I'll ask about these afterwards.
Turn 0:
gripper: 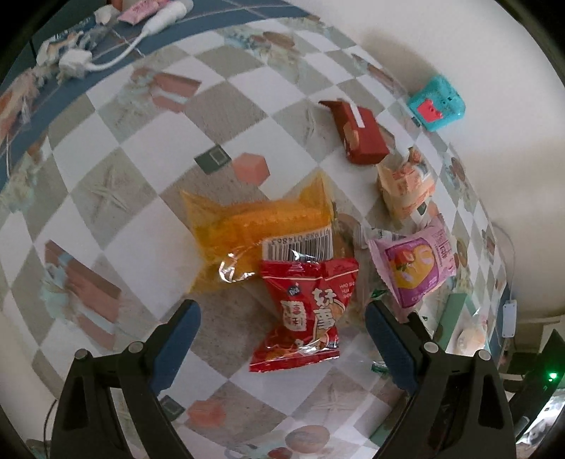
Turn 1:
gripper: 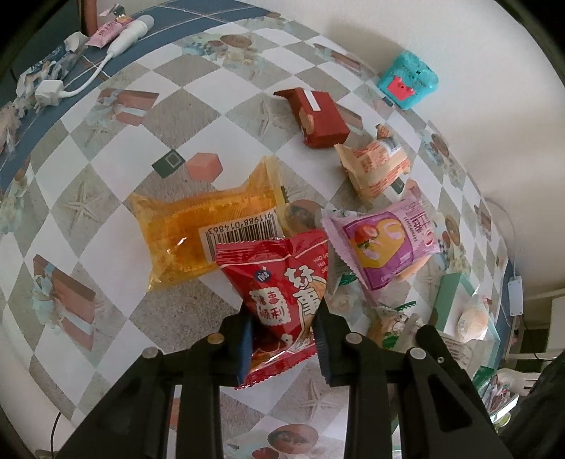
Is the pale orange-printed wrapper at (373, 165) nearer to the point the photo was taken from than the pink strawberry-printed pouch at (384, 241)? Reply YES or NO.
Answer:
NO
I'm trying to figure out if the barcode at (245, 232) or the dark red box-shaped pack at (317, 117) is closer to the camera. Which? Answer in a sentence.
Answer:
The barcode is closest.
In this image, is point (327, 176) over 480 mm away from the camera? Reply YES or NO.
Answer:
NO
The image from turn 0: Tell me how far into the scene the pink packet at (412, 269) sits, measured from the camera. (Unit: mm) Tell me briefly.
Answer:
131 mm or so.
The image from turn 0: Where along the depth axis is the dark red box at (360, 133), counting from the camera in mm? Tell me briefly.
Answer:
180 mm from the camera.
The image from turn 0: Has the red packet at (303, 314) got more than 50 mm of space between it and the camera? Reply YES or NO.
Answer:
YES
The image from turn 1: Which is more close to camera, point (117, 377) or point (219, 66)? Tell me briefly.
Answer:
Point (117, 377), I think.
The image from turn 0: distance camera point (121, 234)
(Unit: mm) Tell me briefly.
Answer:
Around 125 mm.
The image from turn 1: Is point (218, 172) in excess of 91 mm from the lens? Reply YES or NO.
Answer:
YES
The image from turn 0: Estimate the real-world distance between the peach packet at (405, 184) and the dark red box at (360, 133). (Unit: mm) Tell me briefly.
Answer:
Best guess: 65 mm.
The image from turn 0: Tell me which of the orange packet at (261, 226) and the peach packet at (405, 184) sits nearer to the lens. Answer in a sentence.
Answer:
The orange packet is closer to the camera.
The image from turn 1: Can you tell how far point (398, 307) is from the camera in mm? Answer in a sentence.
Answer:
Its depth is about 187 mm.
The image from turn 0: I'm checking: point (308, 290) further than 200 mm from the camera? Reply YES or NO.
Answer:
NO
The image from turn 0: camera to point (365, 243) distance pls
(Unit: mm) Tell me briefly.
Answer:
Estimated at 173 mm.
